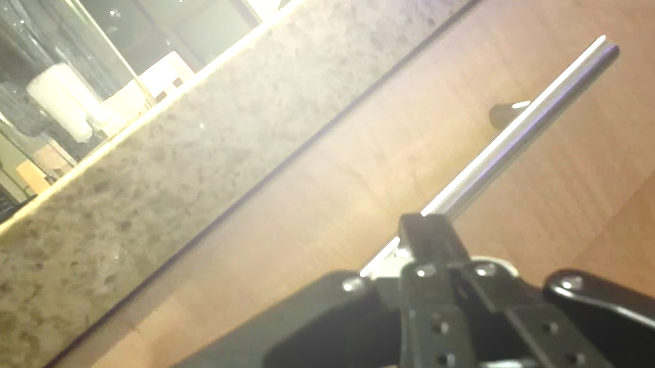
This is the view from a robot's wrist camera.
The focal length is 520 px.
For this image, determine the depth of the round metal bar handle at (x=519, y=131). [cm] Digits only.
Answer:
18.5
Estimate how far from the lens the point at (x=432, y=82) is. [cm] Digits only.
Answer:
20.5
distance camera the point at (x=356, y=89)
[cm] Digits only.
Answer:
18.9
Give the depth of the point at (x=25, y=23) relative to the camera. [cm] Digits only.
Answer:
53.7
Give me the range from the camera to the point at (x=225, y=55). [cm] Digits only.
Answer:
17.3
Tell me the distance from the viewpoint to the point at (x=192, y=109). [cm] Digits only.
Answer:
17.0
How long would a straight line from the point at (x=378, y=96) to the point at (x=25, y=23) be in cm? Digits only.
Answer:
48.7
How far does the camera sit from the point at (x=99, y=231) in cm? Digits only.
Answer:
16.3
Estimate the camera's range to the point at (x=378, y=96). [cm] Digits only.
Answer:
19.7
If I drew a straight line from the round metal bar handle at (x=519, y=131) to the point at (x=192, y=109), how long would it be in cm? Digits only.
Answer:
11.3
